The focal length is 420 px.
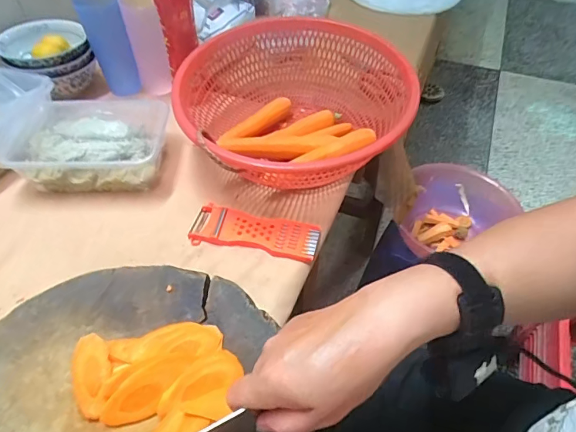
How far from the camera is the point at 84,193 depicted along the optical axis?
62.1 centimetres

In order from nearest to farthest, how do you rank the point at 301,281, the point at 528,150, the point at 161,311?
the point at 161,311 < the point at 301,281 < the point at 528,150

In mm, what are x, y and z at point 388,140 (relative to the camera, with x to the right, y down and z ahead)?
(127, -94, 524)

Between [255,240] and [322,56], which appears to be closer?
[255,240]

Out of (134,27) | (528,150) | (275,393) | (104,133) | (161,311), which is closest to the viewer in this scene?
(275,393)

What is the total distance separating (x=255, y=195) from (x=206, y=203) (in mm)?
72

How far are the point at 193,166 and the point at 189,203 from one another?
7.4 cm

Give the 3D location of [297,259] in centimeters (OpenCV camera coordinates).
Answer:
(1.2, 5.6, 54.4)

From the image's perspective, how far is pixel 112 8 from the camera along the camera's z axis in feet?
2.22

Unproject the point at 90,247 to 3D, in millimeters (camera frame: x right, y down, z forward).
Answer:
(-262, 43, 558)

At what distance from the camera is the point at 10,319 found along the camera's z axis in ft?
1.45

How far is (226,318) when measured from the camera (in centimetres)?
44.9

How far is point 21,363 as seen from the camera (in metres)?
0.41

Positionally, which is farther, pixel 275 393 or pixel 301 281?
pixel 301 281

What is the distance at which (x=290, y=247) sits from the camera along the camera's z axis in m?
0.55

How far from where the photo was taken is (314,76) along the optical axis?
75.0 centimetres

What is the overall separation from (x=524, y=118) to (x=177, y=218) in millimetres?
2225

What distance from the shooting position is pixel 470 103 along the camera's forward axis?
232.5 cm

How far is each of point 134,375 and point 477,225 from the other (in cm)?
77.4

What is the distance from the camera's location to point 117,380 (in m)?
0.38

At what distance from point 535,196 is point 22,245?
1814 millimetres

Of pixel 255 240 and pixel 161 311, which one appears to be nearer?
pixel 161 311

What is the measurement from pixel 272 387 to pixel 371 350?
0.07 metres
